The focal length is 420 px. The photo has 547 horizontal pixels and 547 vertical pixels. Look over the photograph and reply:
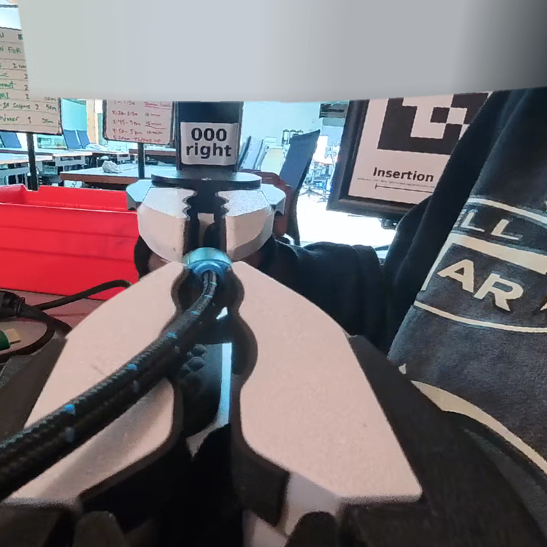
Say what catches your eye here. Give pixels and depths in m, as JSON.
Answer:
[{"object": "red bin", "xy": [29, 237], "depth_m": 0.420}, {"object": "green HDMI plug", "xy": [200, 261], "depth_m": 0.133}]

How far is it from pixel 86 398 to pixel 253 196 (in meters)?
0.186

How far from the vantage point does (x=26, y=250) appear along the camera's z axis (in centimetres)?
42.7

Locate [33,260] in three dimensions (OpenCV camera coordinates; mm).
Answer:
(-265, -13, 431)

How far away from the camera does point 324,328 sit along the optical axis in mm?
99

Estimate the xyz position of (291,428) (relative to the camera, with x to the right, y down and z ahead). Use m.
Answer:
(0.003, 0.027, 0.073)

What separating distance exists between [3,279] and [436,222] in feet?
1.455

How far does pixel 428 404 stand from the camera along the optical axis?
81 mm

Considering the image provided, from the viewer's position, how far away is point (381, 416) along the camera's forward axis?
78 mm

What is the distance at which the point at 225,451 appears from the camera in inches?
9.21

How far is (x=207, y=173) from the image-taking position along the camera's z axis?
27.9 centimetres

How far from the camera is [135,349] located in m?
0.087

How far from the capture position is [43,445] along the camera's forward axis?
0.192 ft
